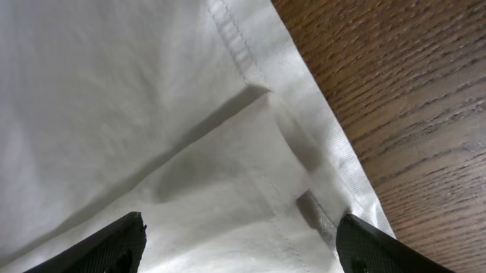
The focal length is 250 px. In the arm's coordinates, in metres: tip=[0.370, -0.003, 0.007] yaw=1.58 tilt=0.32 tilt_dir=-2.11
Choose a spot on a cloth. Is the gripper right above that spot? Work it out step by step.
Cloth: pixel (169, 123)
Spot straight below the gripper: (247, 210)
Gap right in the image ≈ -0.037 m
Gap up in the image ≈ 0.035 m
Image right, in the arm's axes = (cos(yaw), sin(yaw)) = (cos(1.58), sin(1.58)) = (-0.009, 1.000)
Image up, in the arm's axes = (-sin(yaw), cos(yaw)) = (-1.000, -0.009)
Move = gap right * image right + gap up * image up = -0.037 * (-0.009, 1.000) + 0.035 * (-1.000, -0.009) = (-0.035, -0.037) m
New position = tip + move = (0.370, -0.003) + (-0.035, -0.037) = (0.335, -0.040) m
Distance to move = sqrt((-0.035)^2 + (-0.037)^2) = 0.051 m
Lined up (within 0.02 m)? 0.051 >= 0.02, so no
